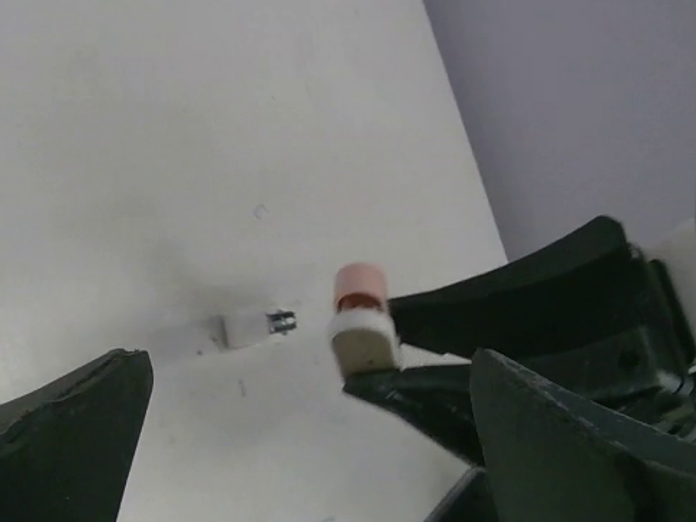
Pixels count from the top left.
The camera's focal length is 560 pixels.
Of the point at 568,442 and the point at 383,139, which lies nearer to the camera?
the point at 568,442
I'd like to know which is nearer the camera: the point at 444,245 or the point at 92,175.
the point at 92,175
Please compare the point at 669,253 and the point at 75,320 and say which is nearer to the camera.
the point at 669,253
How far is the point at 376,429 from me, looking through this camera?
19.4 in
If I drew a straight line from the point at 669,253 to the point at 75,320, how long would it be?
11.9 in
